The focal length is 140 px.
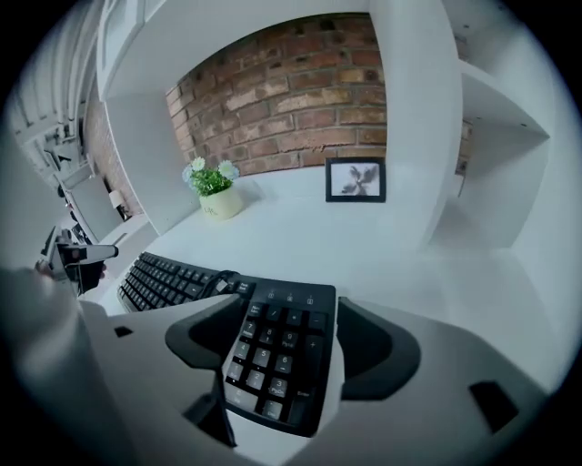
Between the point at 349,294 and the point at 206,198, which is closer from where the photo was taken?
the point at 349,294

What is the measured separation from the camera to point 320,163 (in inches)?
16.25

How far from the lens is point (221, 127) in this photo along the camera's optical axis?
40.6cm

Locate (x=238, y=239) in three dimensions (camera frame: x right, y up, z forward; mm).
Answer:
(-114, -21, 294)

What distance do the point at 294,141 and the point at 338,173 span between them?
0.186 metres

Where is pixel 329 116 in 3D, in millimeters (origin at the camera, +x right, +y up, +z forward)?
(114, 325, 321)

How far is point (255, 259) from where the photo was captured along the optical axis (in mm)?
237

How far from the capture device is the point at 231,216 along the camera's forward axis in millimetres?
380

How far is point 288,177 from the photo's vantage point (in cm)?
39.1

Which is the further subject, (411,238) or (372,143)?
(372,143)

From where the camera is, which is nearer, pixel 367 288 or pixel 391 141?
pixel 367 288

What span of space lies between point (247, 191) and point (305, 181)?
0.652 ft

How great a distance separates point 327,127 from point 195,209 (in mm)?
572

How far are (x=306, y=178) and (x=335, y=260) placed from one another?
0.855ft

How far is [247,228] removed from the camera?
1.055 feet

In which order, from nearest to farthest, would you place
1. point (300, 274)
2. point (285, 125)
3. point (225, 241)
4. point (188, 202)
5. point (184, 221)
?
point (300, 274), point (225, 241), point (285, 125), point (184, 221), point (188, 202)

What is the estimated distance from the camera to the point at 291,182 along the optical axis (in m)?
0.396

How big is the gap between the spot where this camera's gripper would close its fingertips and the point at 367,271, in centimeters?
13.7

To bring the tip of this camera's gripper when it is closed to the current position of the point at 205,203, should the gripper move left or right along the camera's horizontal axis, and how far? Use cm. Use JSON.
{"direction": "left", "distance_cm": 23.3}

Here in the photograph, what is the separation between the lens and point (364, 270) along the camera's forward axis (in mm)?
180

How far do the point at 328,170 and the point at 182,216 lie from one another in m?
0.554

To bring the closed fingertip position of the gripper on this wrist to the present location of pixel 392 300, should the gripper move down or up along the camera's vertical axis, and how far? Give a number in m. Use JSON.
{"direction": "down", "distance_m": 0.032}

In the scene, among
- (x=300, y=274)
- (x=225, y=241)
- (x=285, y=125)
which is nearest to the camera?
(x=300, y=274)

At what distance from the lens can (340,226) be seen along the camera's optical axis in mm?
271

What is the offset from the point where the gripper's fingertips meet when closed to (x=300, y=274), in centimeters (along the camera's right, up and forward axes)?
(2.3, -1.2, 8.9)

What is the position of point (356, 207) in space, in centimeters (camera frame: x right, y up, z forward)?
(16.2, 5.4, 31.1)

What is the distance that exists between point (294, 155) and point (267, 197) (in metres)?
0.164
